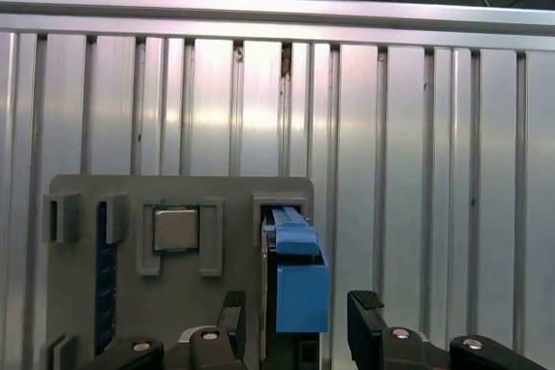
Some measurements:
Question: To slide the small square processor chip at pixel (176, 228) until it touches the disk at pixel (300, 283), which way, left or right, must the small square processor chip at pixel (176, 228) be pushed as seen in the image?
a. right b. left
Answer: a

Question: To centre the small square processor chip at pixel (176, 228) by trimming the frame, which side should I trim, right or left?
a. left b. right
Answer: b

